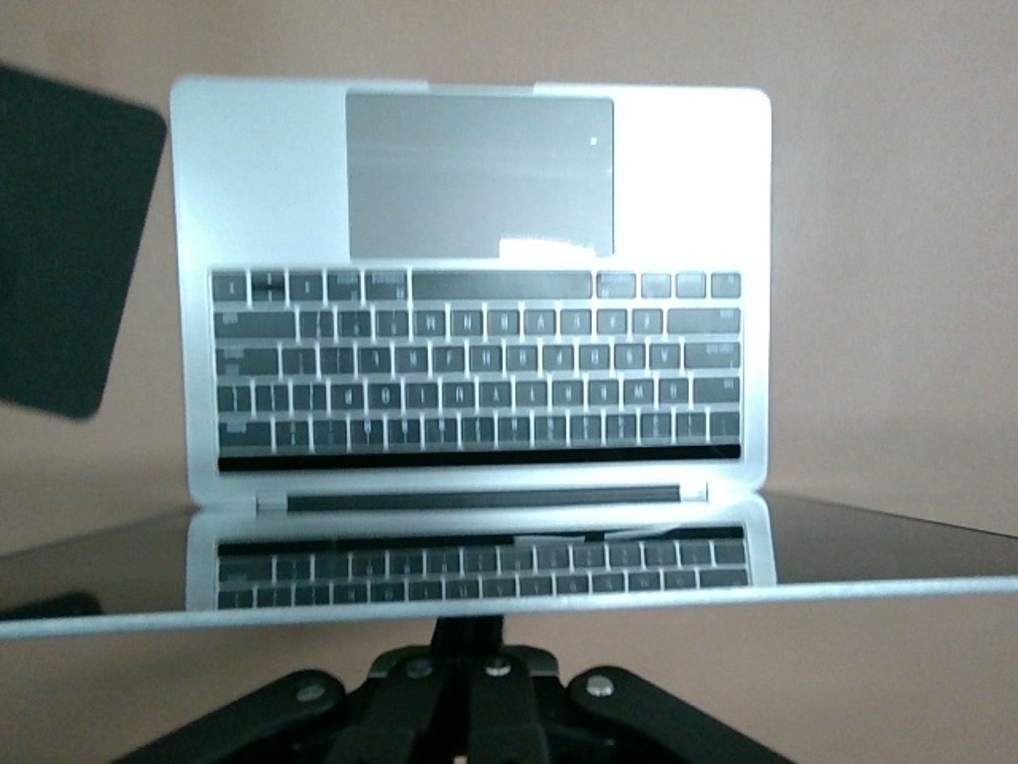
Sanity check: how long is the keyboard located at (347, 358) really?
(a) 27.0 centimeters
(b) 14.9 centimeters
(a)
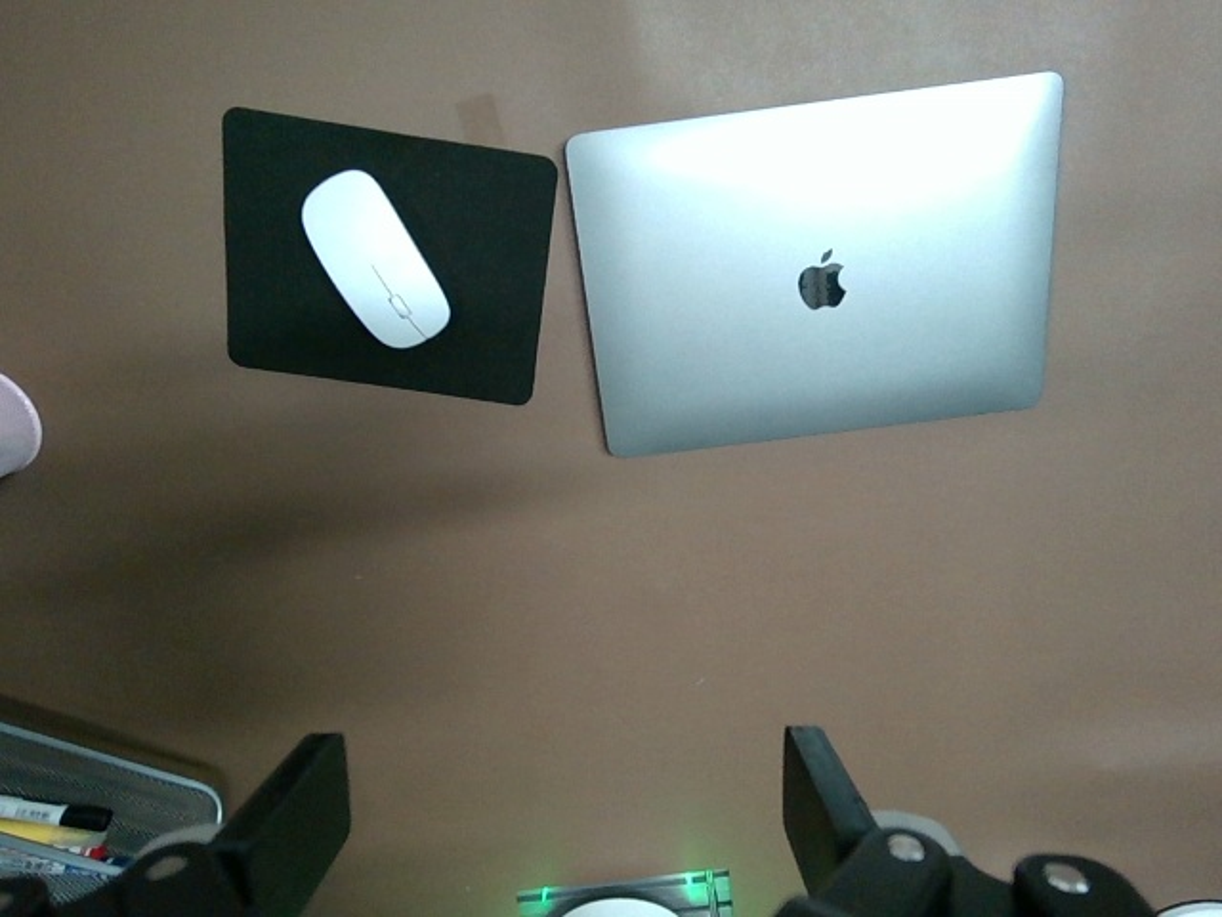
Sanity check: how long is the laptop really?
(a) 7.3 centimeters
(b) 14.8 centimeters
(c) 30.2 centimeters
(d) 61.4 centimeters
(c)
